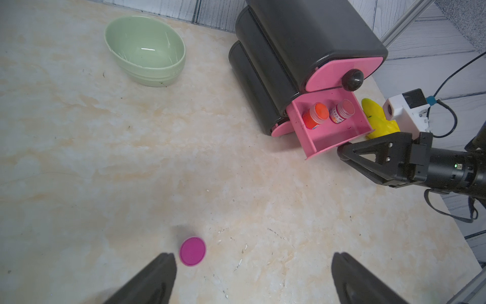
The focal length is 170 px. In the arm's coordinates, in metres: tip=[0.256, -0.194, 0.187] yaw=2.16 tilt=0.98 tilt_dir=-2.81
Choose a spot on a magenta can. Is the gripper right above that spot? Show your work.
Magenta can: pixel (341, 112)
Going straight down, the gripper lands at: (207, 253)
Gap right in the picture ≈ 0.207 m
Gap up in the picture ≈ 0.212 m
Picture right, in the arm's axes = (cos(yaw), sin(yaw)) = (cos(2.16), sin(2.16)) = (-0.556, 0.831)
Picture up, in the arm's axes = (-sin(yaw), cos(yaw)) = (-0.831, -0.556)
Move = gap right * picture right + gap up * picture up = 0.207 * (-0.556, 0.831) + 0.212 * (-0.831, -0.556) = (-0.291, 0.054) m
Target = tip + move = (0.256, -0.194) + (-0.291, 0.054) = (-0.035, -0.140) m
Length of the move = sqrt((-0.291)^2 + 0.054^2) = 0.296 m
Lined up (within 0.02 m)? 0.296 >= 0.02, so no
